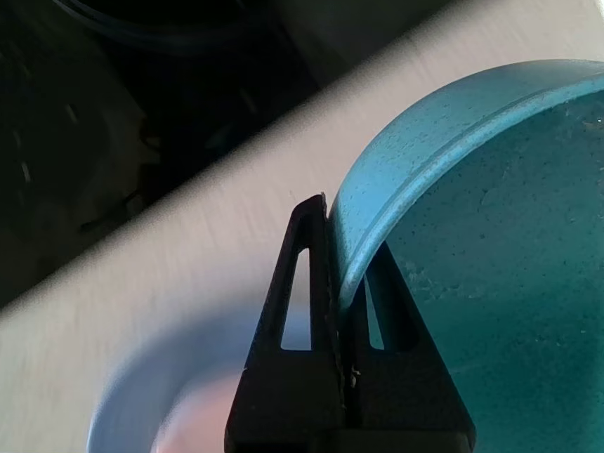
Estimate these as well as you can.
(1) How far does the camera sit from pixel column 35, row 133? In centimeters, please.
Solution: About 25.1 centimeters.
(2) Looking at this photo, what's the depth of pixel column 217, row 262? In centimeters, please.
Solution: About 28.7 centimeters.
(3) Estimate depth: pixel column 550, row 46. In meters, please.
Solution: About 0.323 meters.
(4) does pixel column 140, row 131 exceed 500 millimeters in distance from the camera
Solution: No.
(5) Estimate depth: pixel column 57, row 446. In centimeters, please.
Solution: About 29.0 centimeters.
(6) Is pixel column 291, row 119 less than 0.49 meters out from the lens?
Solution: Yes.
